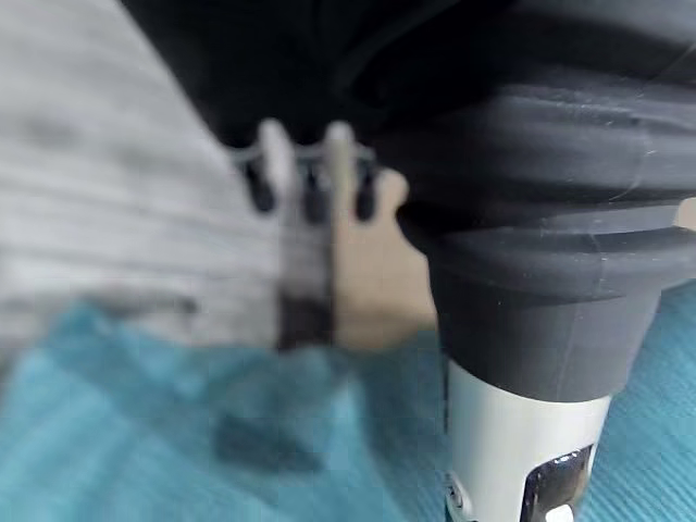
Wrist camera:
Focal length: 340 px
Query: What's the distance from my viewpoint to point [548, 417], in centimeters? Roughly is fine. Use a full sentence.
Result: Along the camera's viewing axis, point [548, 417] is 8 cm out.
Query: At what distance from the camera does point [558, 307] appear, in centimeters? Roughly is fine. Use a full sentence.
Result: In this image, the depth of point [558, 307] is roughly 7 cm.
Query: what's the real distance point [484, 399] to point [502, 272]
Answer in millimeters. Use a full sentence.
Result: The distance from point [484, 399] to point [502, 272] is 36 mm.
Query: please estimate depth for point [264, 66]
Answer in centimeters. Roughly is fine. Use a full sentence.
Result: From where the picture was taken, point [264, 66] is about 8 cm away.
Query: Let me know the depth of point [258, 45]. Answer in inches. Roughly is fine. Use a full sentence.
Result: Point [258, 45] appears at a camera distance of 3 in.
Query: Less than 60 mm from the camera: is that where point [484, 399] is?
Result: Nope.
